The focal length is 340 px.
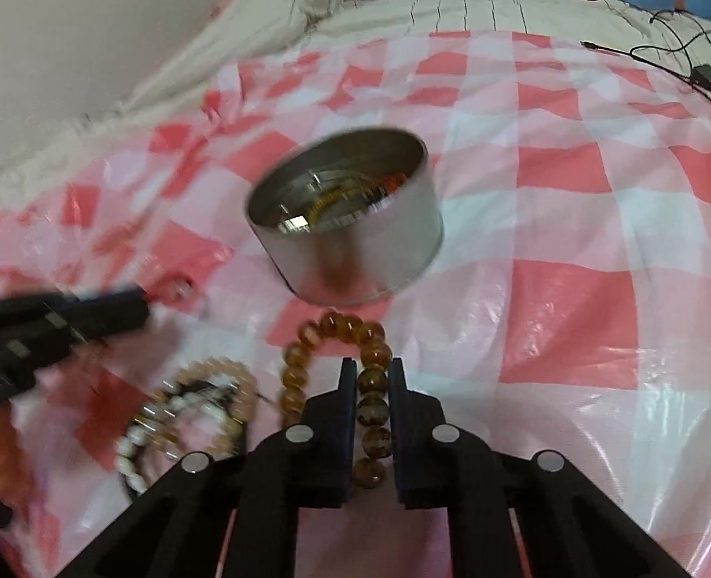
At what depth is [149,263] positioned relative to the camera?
192mm

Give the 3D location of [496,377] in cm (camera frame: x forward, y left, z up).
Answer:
(11.2, -5.1, -3.2)

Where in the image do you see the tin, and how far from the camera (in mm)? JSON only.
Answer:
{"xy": [364, 248], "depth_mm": 141}

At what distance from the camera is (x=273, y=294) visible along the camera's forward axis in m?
0.18

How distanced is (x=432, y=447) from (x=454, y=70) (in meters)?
0.37

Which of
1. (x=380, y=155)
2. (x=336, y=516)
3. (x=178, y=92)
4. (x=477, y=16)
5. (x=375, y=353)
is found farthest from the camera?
(x=178, y=92)

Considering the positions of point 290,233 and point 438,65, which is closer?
point 290,233

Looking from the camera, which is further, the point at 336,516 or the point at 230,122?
the point at 230,122

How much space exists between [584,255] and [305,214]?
15.5cm

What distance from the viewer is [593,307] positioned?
10.7 cm

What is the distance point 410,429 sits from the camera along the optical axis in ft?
0.27

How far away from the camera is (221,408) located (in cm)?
14.2

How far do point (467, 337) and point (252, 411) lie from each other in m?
0.10

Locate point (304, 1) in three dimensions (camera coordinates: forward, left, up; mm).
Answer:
(604, 140, 714)

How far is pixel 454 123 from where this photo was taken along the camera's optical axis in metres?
0.23

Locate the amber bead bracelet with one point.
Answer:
[340, 329]

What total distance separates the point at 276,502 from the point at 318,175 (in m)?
0.19

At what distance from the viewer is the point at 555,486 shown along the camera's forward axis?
0.05 meters

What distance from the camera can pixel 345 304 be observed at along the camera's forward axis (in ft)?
0.54
